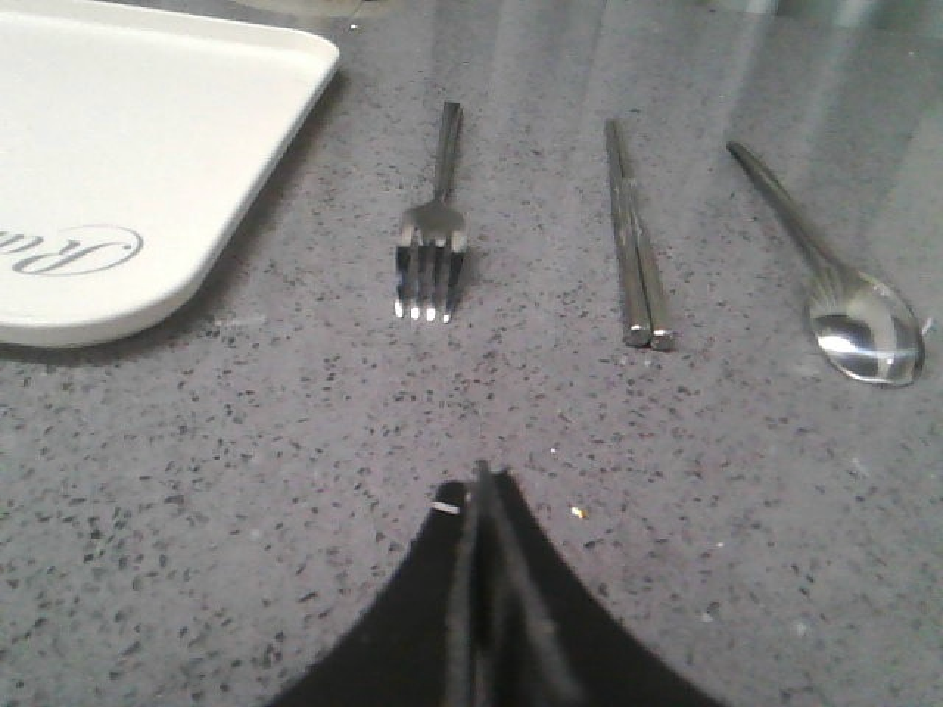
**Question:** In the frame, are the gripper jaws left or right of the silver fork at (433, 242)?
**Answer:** right

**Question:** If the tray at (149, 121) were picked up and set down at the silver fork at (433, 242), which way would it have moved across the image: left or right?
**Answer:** right

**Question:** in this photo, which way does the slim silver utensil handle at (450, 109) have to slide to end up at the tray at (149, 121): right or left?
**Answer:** left

